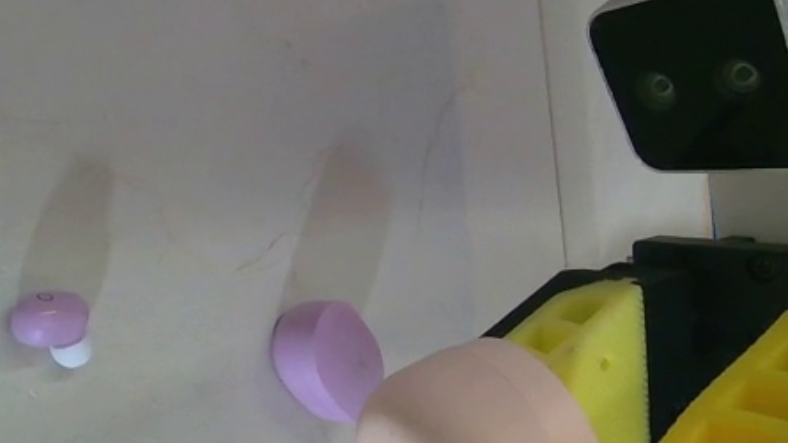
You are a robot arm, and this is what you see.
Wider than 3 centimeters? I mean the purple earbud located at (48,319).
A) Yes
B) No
B)
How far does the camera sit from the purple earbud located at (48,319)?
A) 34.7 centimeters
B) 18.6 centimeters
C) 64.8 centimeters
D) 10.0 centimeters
B)
